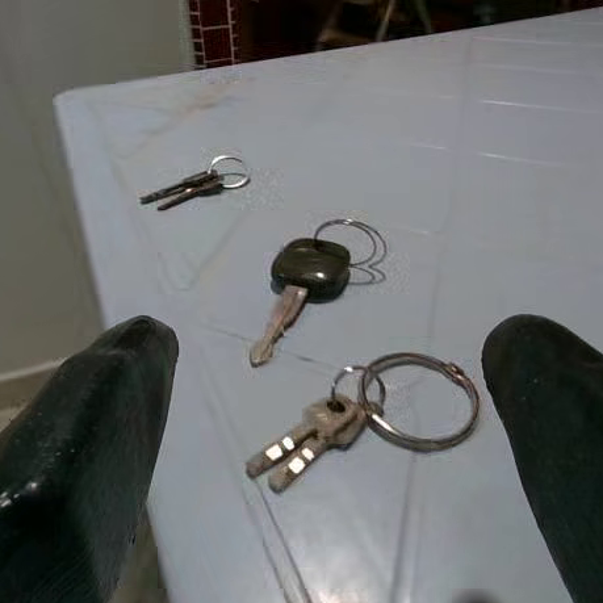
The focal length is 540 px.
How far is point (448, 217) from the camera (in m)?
0.290
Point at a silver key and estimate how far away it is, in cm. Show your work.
Position in the image: (331, 423)
Edge pixels: (252, 477), (359, 406)
Size in the image = √((359 - 252)² + (477 - 406)²) = 128 px
True size ≈ 4.3 cm
Distance from the camera = focal length · true size / size in the image = 540 · 4.3 / 128 = 18.1 cm
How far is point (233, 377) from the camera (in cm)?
20.1
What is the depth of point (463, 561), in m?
0.144
